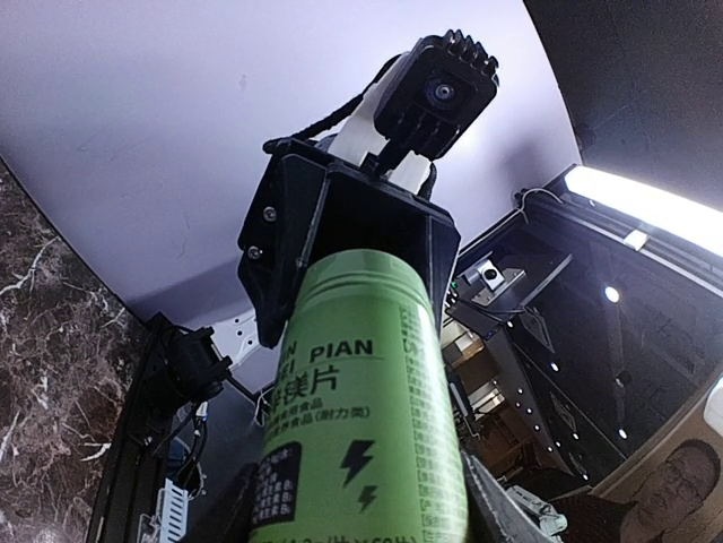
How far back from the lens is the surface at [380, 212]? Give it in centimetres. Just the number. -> 18.3
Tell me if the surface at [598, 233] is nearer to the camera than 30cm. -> no
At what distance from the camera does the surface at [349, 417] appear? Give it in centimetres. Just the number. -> 7.3
